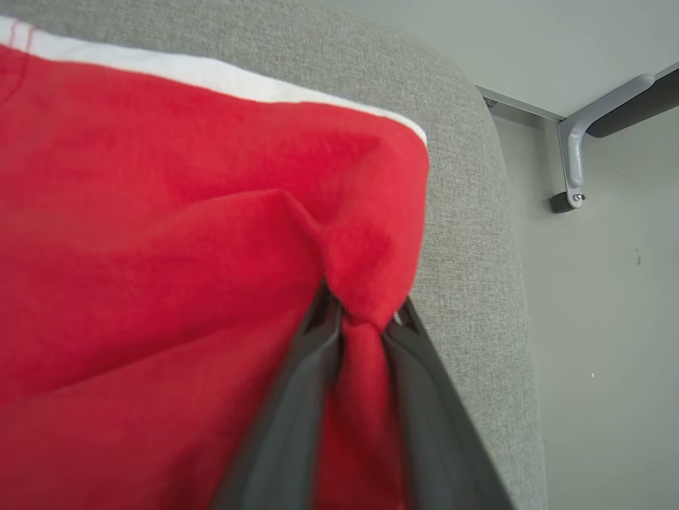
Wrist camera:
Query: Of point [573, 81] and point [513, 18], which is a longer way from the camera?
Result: point [573, 81]
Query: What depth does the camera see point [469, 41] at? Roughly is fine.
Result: 53 centimetres
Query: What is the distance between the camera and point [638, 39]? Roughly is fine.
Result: 51 centimetres
